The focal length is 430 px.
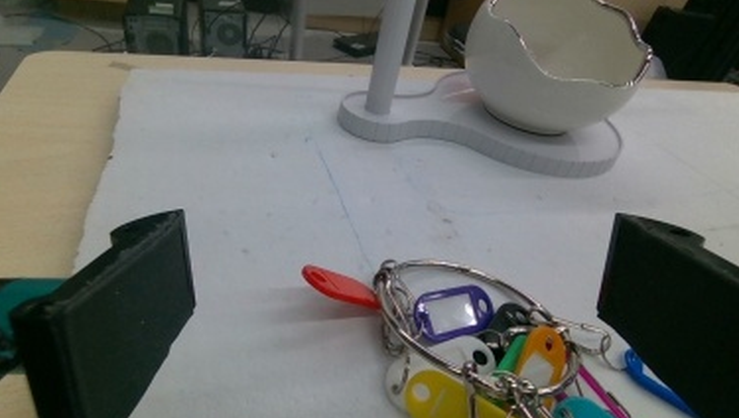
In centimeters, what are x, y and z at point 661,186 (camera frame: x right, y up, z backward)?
(23.7, 1.9, -35.5)

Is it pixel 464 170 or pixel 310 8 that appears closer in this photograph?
pixel 464 170

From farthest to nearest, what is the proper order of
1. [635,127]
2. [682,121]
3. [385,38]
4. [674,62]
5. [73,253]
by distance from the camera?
[674,62]
[682,121]
[635,127]
[385,38]
[73,253]

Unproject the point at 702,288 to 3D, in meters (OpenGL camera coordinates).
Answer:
(0.053, -0.013, -0.069)

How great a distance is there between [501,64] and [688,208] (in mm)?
183

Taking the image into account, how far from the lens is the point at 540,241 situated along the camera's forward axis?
0.881ft

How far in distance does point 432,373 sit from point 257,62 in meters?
0.389

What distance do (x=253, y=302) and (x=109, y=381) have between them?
0.444ft

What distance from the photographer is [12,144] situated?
0.277m

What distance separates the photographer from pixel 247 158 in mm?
278

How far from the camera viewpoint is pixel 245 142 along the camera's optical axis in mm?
292

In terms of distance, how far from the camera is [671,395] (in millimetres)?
195

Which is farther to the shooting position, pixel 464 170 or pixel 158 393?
pixel 464 170

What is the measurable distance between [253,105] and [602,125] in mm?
312

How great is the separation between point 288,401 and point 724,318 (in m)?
0.140

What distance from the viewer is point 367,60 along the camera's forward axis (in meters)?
2.258

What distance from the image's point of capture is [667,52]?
259.4 centimetres

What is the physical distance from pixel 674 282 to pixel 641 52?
32.8 centimetres

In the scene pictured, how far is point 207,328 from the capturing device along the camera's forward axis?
180 millimetres

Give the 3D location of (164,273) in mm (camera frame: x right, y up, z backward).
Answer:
(-38, -12, -78)

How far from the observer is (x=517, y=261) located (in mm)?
250

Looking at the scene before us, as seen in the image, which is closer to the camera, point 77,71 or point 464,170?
point 464,170

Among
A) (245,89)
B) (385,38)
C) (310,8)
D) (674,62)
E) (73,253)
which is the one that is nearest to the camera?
(73,253)
